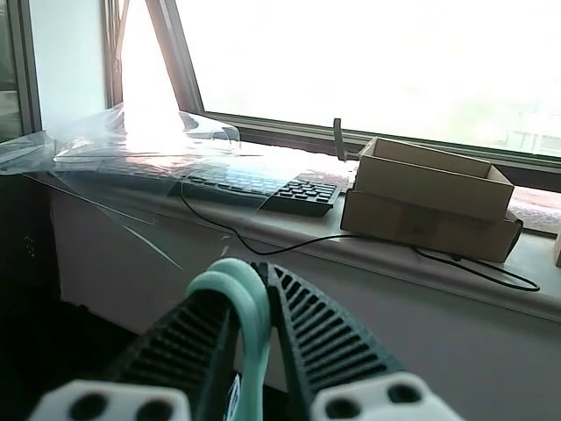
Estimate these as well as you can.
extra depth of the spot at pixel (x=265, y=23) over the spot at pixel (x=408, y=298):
274 millimeters
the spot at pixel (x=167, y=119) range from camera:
558 millimeters
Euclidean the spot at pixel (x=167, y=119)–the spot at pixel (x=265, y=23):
251 millimeters
